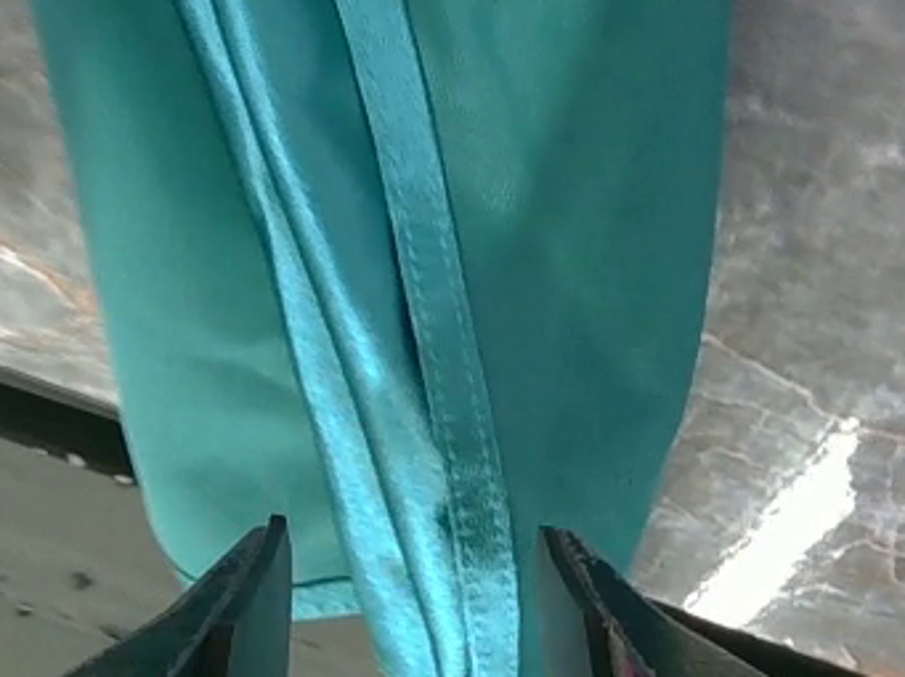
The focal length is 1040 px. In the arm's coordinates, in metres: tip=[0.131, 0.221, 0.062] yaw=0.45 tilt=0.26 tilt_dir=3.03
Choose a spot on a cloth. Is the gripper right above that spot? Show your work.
Cloth: at (380, 22)
Where the gripper would land: (435, 470)
Error right in the image ≈ -0.011 m
Error up in the image ≈ 0.062 m
Image right, in the arm's axes = (cos(yaw), sin(yaw)) = (cos(0.45), sin(0.45)) = (0.900, 0.435)
Image up, in the arm's axes = (-sin(yaw), cos(yaw)) = (-0.435, 0.900)
Move = error right × image right + error up × image up = -0.011 × (0.900, 0.435) + 0.062 × (-0.435, 0.900) = (-0.037, 0.051) m
New position = tip + move = (0.131, 0.221) + (-0.037, 0.051) = (0.094, 0.272) m
Distance to move = √((-0.037)² + 0.051²) = 0.063 m
Lined up (within 0.02 m)? 0.063 ≥ 0.02, so no
